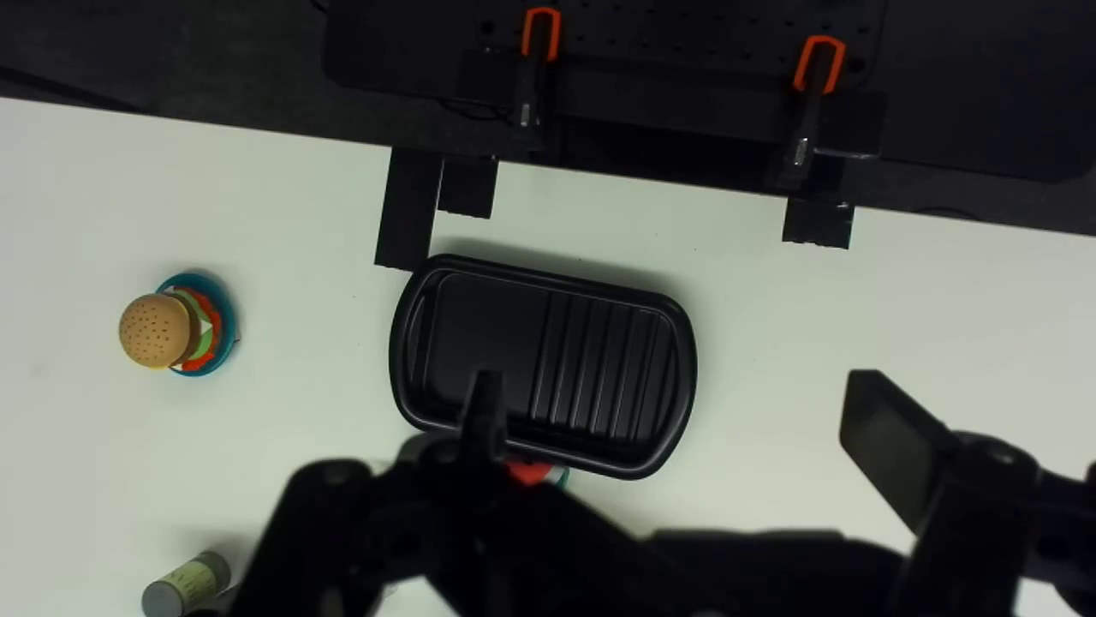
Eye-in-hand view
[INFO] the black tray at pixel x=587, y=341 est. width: 6 inches
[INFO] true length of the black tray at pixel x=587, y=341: 10 inches
